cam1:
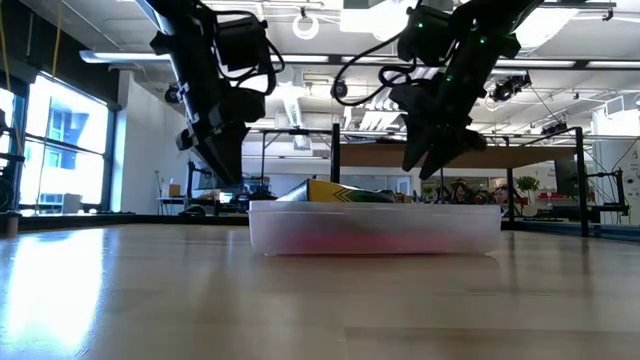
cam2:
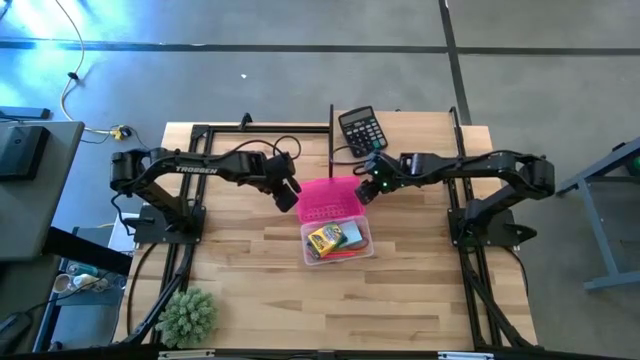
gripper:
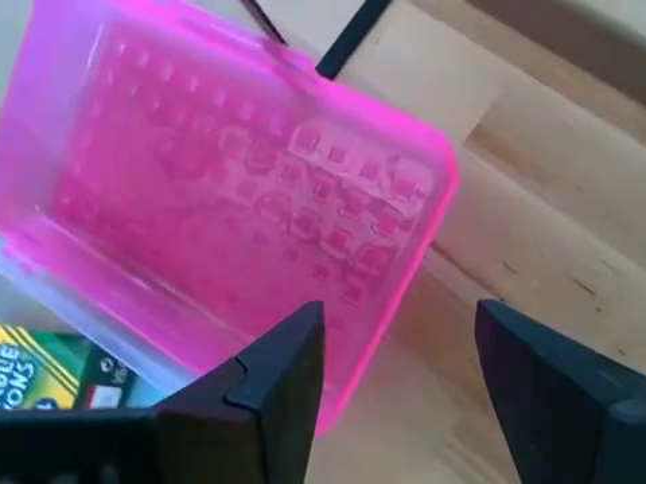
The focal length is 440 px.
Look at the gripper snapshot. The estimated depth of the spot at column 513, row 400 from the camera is 8.2 cm.
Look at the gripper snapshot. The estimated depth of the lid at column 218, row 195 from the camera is 22.7 cm.
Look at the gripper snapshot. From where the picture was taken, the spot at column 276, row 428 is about 6.7 cm away.
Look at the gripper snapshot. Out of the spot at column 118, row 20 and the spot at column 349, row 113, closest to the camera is the spot at column 349, row 113.
